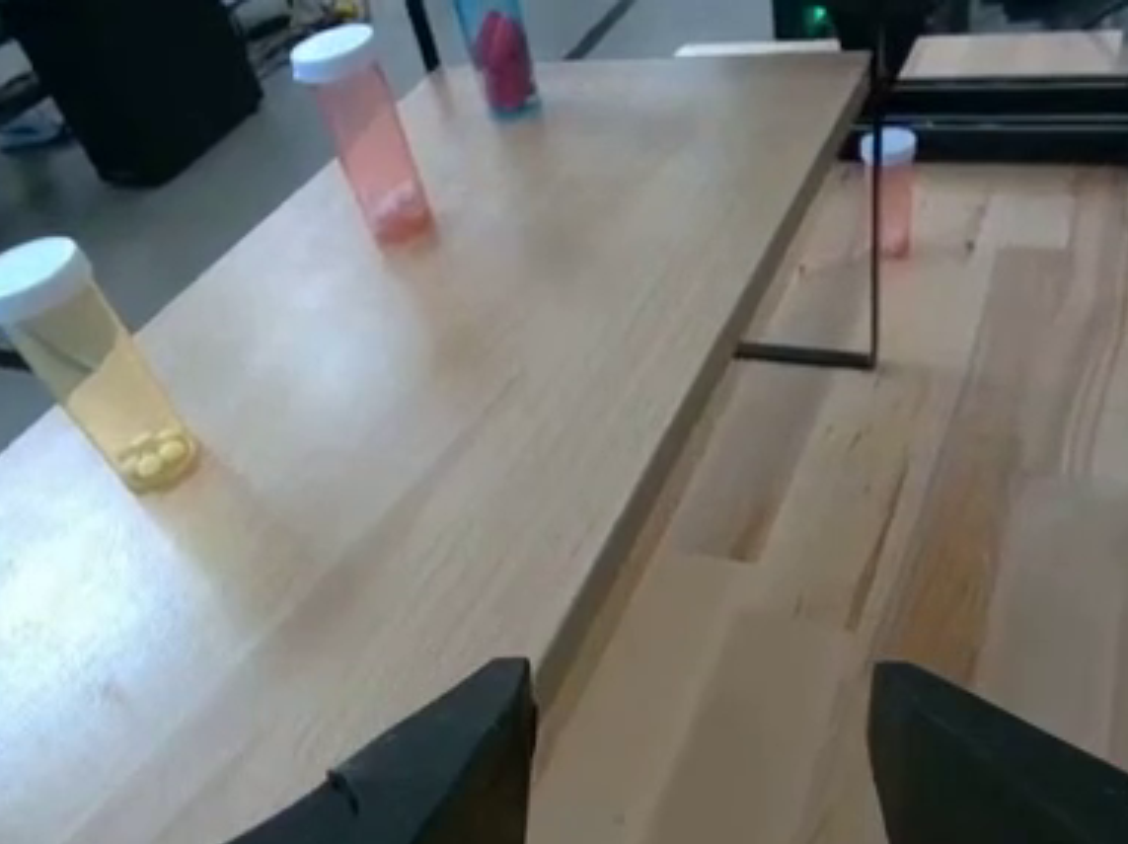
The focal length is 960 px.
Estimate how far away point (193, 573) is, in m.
0.229
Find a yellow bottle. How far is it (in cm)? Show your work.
Pixel: (37, 294)
Endpoints: (54, 396), (128, 332)
Span in pixels = √((128 − 54)² + (396 − 332)²) = 98 px
Physical span ≈ 2.4 cm
Distance = focal length × physical span / span in pixels = 960 × 2.4 / 98 = 23.5 cm
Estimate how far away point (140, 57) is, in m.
2.811
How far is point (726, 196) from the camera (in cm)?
30.4
